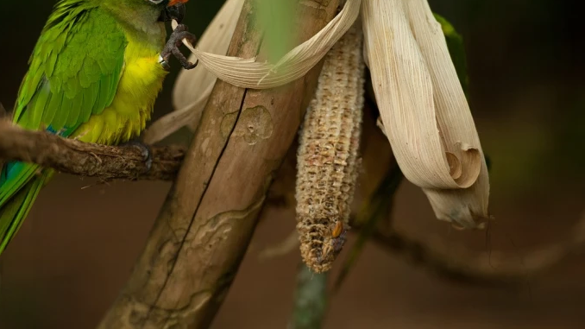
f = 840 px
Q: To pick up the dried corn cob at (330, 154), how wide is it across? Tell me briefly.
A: The real-world width of the dried corn cob at (330, 154) is close to 3.4 cm.
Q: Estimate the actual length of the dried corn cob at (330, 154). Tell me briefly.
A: Judging from the image, the dried corn cob at (330, 154) is about 14.0 cm long.
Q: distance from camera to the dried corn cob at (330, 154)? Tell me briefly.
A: Measured from the camera, the dried corn cob at (330, 154) is 47.6 cm away.
